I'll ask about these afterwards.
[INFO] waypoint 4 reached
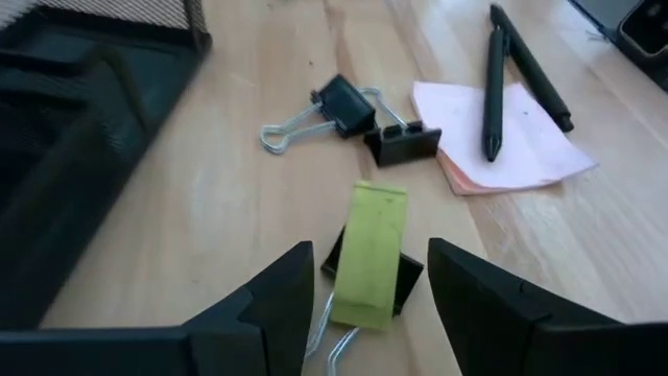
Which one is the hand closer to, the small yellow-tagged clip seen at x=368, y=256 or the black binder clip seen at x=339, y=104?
The small yellow-tagged clip is nearest.
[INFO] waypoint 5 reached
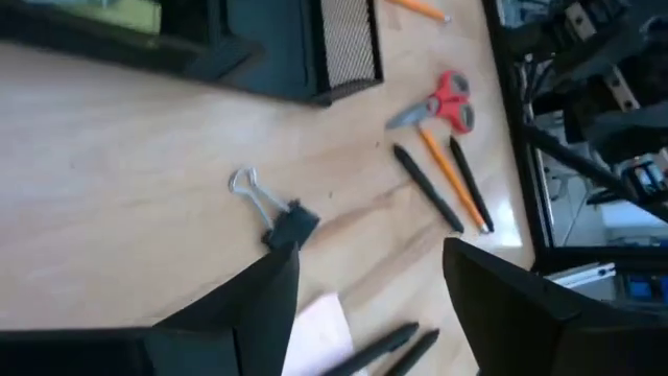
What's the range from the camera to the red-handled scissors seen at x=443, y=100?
Estimated at 35.7 centimeters.
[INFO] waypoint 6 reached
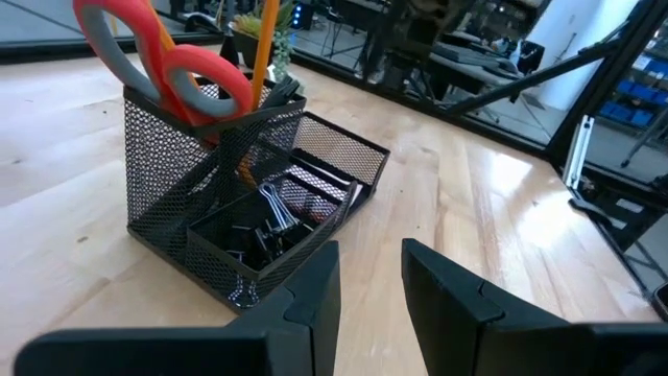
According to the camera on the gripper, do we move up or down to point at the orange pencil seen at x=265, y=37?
In the picture, up.
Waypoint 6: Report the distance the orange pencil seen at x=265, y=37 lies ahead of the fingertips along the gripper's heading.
10.9 centimeters more.
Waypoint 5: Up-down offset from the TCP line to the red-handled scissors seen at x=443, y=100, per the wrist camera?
2.4 centimeters up in the tool frame.
